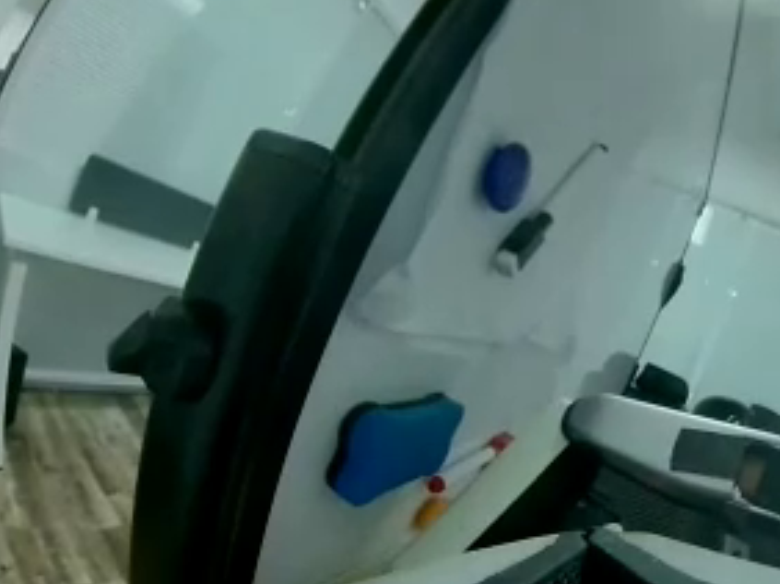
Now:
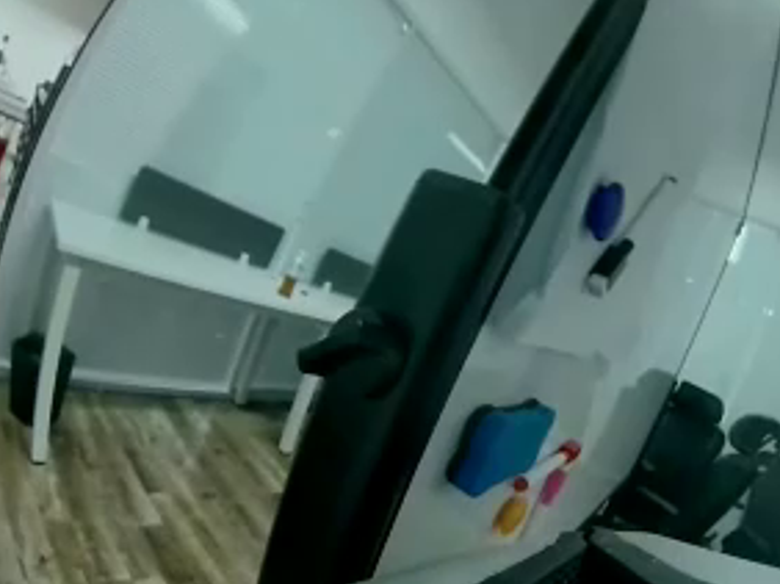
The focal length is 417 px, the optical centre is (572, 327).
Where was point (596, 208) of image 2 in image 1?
[491, 175]
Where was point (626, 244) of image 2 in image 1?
[543, 218]
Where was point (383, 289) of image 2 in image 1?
[201, 272]
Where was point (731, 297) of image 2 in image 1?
[695, 279]
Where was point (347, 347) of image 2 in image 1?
[152, 342]
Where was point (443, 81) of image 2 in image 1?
hidden
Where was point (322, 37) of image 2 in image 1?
[275, 16]
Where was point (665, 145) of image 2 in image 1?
[587, 109]
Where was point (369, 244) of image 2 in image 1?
hidden
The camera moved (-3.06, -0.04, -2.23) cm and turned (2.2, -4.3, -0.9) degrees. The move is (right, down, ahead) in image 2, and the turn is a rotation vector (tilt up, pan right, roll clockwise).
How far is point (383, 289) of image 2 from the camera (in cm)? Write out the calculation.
In image 1: (201, 272)
Lens distortion: too large to triangulate
Depth by eye ~ 11.4 cm
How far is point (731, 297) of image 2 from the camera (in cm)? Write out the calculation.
In image 1: (695, 279)
Lens distortion: small
Corrected for the turn = (695, 279) rotated by (-2.2, 4.3, 0.9) degrees = (730, 296)
Parallax in x = 730 - 731 = -1 px, too small to triangulate
Depth by eye ~ 267.1 cm
